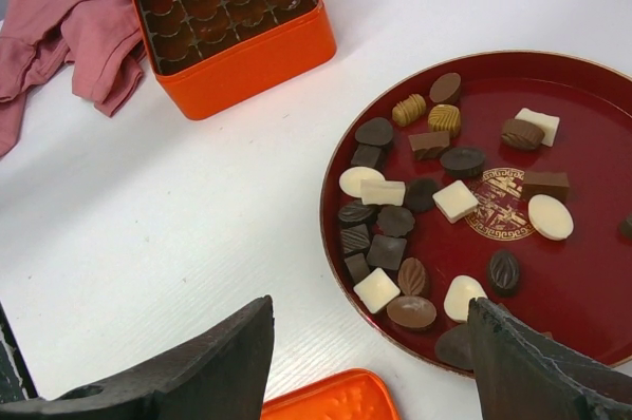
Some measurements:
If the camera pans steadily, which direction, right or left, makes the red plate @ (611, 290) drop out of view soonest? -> Left.
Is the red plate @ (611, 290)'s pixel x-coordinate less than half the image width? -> No.
